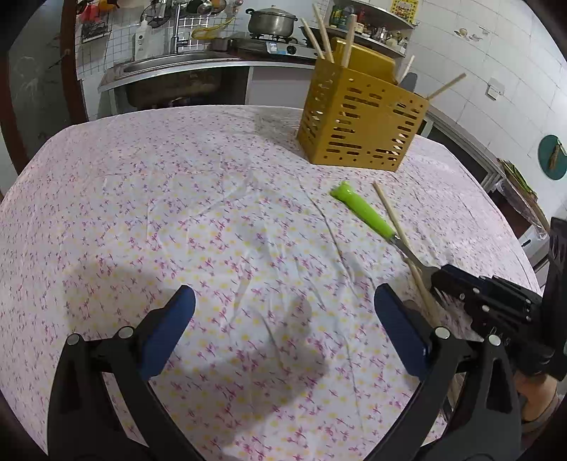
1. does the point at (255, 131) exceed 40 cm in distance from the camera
nope
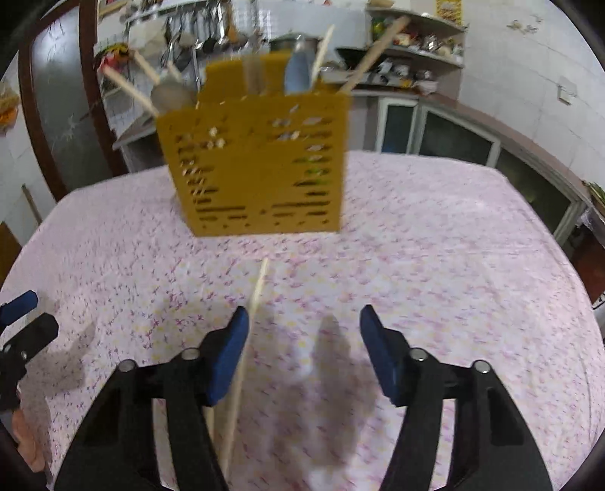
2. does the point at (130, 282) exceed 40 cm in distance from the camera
nope
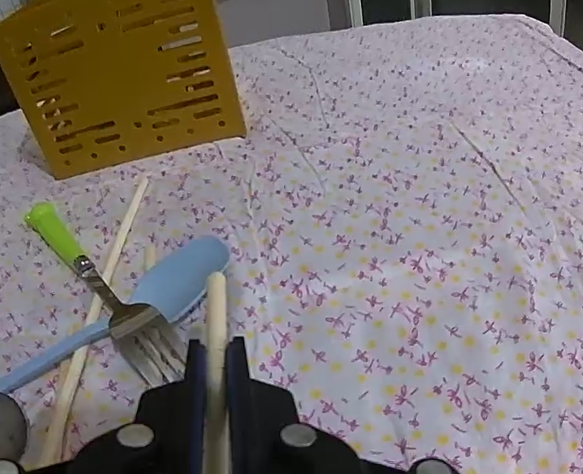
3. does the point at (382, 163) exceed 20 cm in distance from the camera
yep
